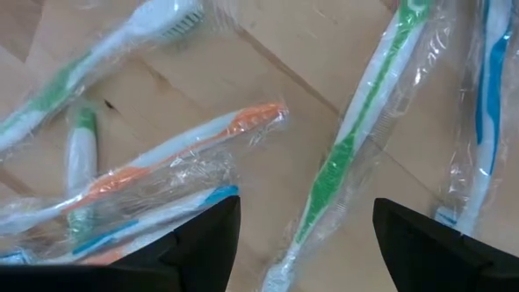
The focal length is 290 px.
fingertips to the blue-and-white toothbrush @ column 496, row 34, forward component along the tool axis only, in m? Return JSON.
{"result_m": 0.017}

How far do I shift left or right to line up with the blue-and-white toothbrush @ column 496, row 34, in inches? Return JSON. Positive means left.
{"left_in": -2.7}

